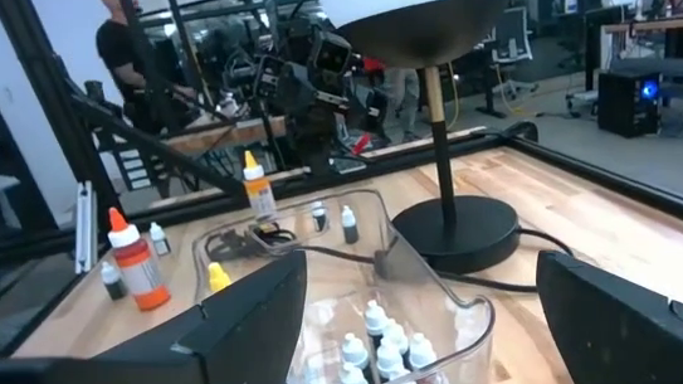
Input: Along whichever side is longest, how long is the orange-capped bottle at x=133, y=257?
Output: 4.8 inches.
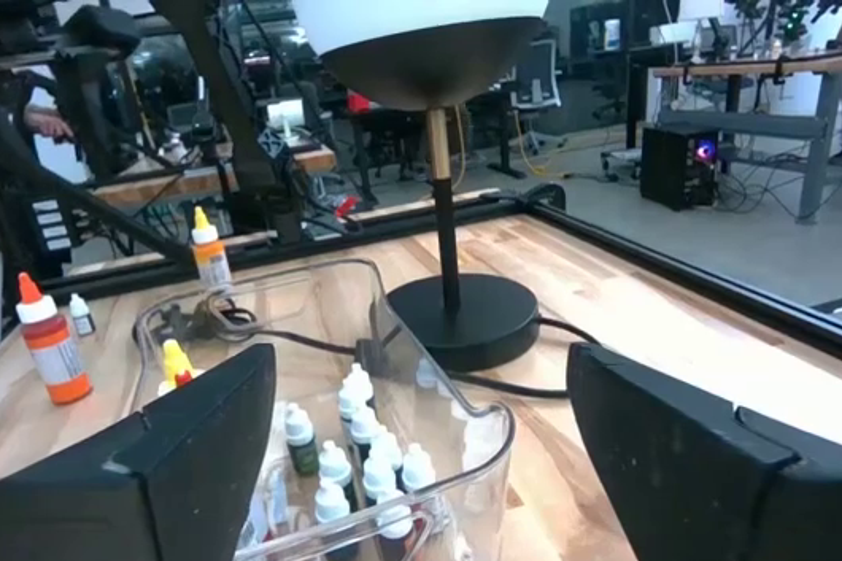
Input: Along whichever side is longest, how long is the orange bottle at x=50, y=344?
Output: 4.7 inches.
